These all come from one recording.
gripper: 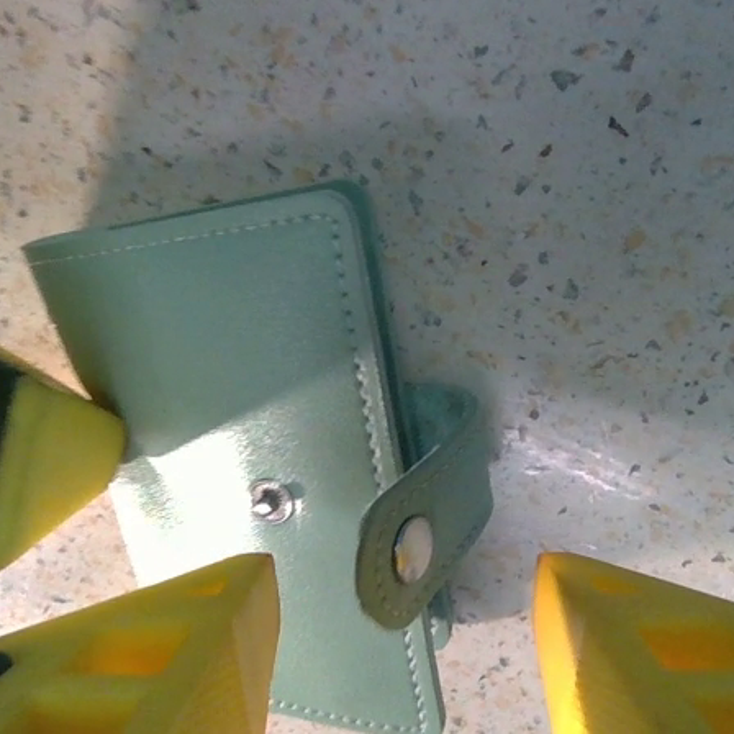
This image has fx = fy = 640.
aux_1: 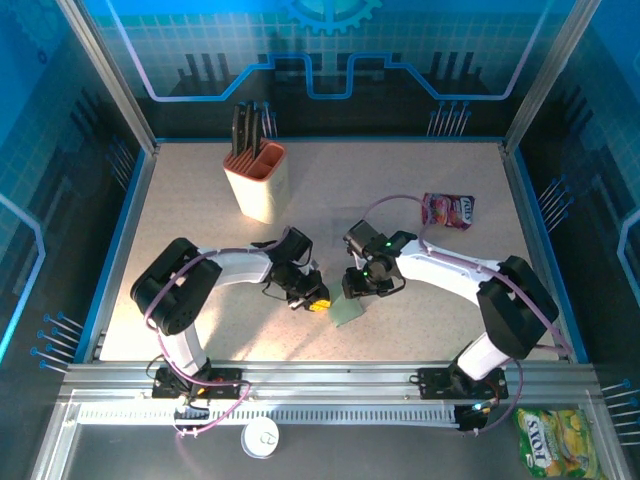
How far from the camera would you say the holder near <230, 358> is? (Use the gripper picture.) 0.126 m.
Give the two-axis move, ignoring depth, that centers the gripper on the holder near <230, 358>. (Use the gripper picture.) 0.034 m to the left; 0.014 m up.
